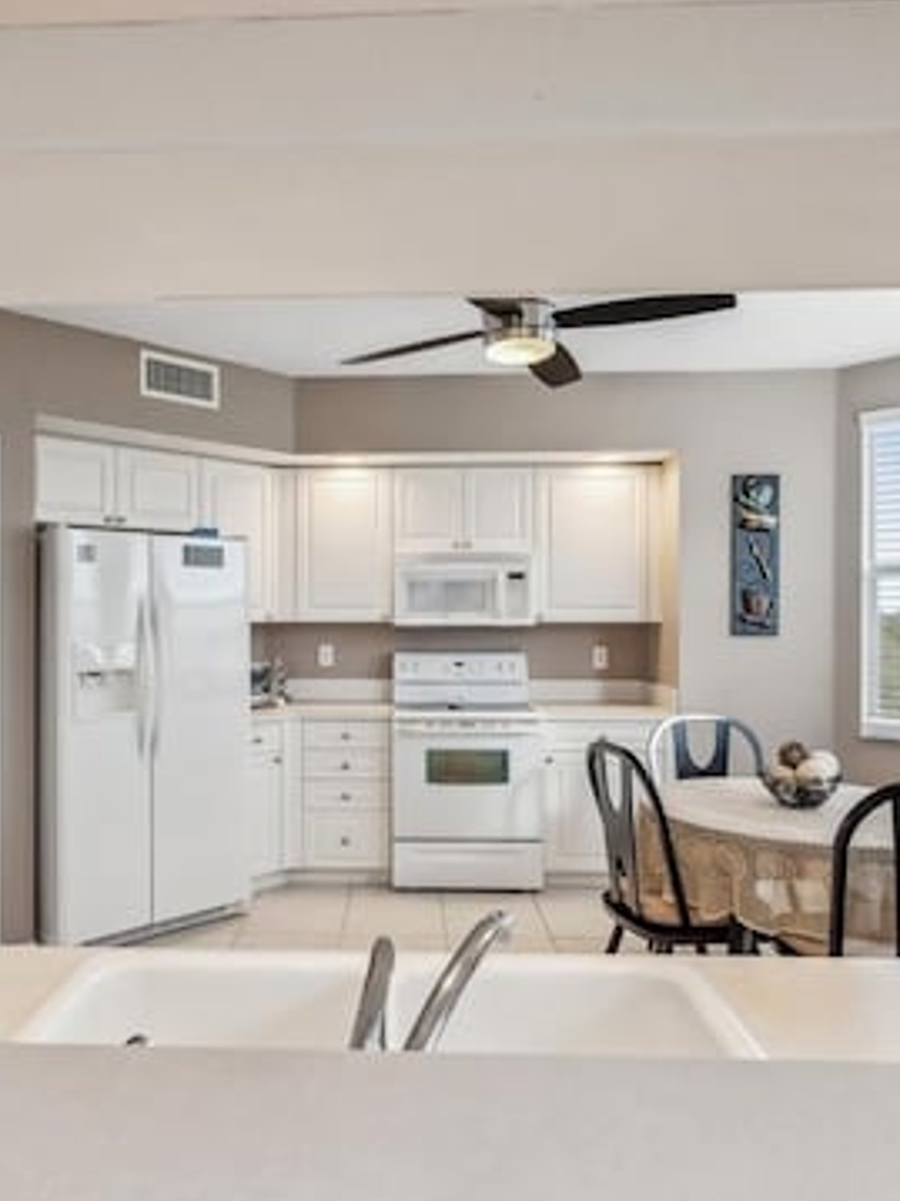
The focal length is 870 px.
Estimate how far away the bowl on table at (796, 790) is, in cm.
262.1
